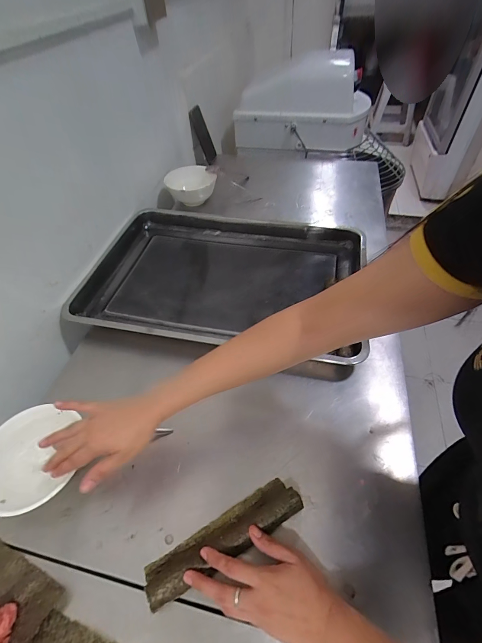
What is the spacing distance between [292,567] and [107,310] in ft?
1.808

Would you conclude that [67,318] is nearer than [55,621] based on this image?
No

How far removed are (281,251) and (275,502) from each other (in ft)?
1.767

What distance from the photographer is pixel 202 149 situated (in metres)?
1.135

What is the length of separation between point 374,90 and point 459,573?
2785mm

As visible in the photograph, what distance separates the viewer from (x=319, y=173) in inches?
39.95

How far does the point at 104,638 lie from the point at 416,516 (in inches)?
15.49

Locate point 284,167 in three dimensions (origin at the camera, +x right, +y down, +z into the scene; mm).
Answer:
(151, -530, 1075)

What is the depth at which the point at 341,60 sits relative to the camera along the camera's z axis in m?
1.040

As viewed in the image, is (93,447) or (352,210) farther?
(352,210)

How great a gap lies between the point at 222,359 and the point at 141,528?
9.93 inches

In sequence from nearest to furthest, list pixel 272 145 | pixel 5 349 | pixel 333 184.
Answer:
pixel 5 349, pixel 333 184, pixel 272 145

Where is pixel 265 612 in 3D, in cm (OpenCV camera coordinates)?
(2.6, 30.1, 32.3)

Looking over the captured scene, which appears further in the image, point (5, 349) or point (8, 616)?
point (5, 349)

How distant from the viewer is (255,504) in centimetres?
41.8

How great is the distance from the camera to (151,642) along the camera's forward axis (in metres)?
0.343

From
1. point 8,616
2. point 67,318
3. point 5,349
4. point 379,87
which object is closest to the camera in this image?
point 8,616

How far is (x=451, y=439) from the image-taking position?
4.009 feet

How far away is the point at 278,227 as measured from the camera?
0.802 metres

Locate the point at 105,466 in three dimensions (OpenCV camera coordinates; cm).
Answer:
(-16.2, 17.3, 37.5)

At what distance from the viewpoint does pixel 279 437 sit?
488 millimetres

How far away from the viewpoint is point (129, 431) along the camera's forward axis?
378mm

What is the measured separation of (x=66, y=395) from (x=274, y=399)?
39.9cm
